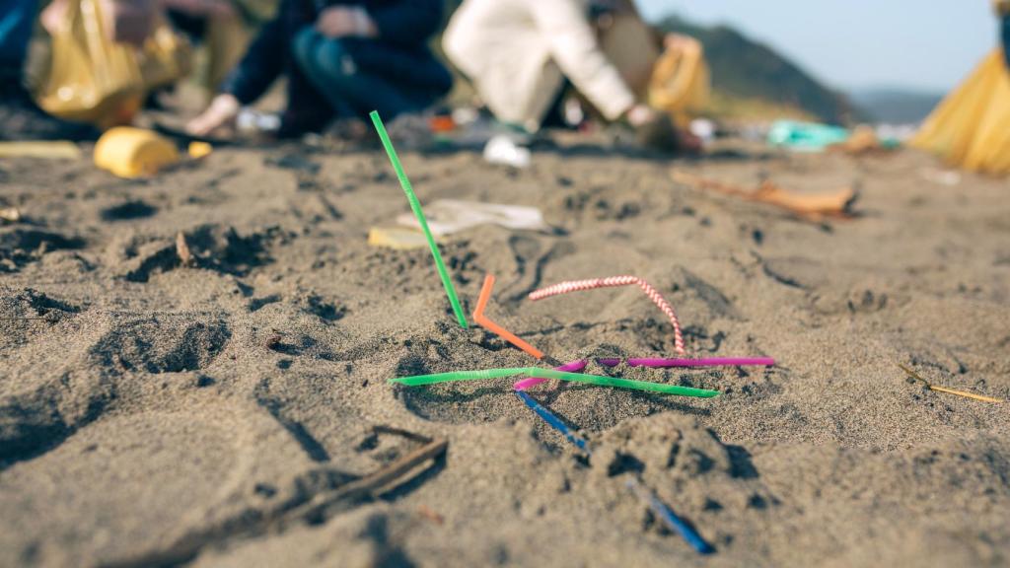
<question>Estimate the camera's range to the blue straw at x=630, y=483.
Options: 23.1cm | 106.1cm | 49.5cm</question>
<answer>49.5cm</answer>
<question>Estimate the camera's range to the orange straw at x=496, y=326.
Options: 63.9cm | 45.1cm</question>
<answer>63.9cm</answer>
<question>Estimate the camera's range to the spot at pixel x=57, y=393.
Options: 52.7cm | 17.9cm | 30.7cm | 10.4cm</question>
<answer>52.7cm</answer>
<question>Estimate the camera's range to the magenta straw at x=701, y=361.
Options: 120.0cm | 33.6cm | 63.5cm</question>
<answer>63.5cm</answer>
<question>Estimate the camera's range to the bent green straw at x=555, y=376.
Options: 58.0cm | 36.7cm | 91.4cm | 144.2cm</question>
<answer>58.0cm</answer>
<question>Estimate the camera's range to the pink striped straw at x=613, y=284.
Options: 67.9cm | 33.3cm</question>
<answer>67.9cm</answer>
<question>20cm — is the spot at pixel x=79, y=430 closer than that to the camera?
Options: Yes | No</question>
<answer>No</answer>
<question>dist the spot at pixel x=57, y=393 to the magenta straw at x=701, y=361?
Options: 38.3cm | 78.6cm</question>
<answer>38.3cm</answer>
